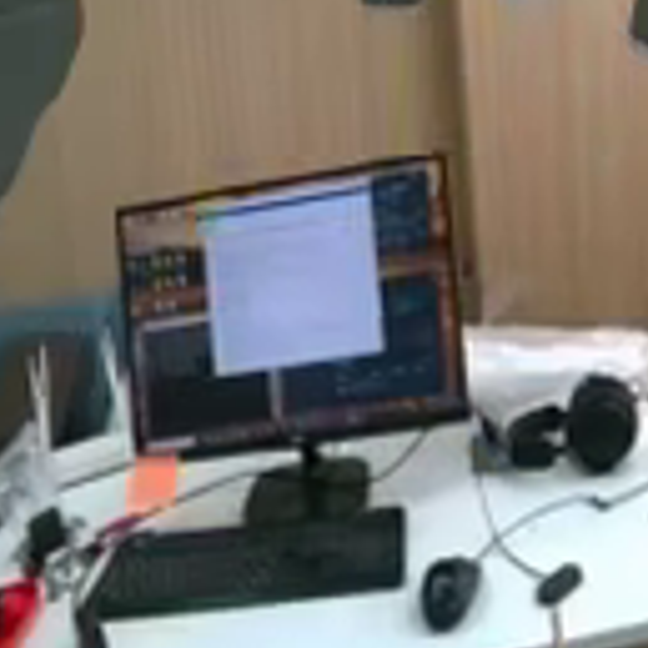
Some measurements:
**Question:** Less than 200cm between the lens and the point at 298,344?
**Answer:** yes

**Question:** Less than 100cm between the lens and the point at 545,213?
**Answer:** no

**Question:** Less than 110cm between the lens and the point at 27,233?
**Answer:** no

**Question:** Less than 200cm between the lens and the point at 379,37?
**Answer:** no

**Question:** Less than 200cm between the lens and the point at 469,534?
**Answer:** yes

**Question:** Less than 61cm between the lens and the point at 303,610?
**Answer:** no

